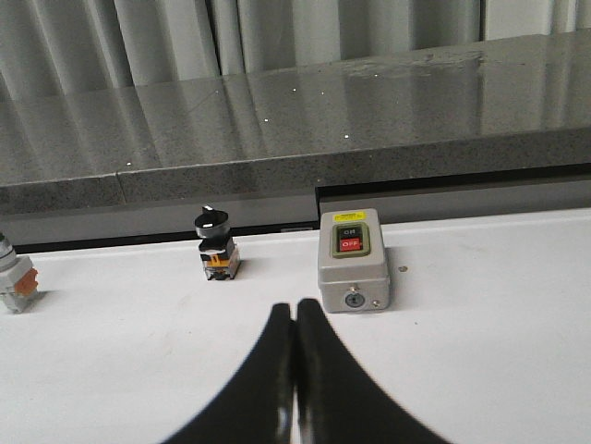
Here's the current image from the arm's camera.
Operator: Relative to the camera, is the spot at pixel x=340, y=63 farther off than the spot at pixel x=114, y=372? Write 1 for yes and 0 for no.
Robot: 1
Operator: Find the distance between the spot at pixel x=182, y=278 and the camera. Use a full sentence.
Robot: The picture puts the spot at pixel x=182, y=278 at a depth of 48 centimetres.
Operator: Need depth of the spot at pixel x=487, y=303 from the camera. Use a full sentence.
Robot: Seen from the camera, the spot at pixel x=487, y=303 lies at a depth of 38 centimetres.
Operator: Depth estimate for the spot at pixel x=319, y=50, please. Tell me briefly.
Robot: The spot at pixel x=319, y=50 sits 104 centimetres from the camera.
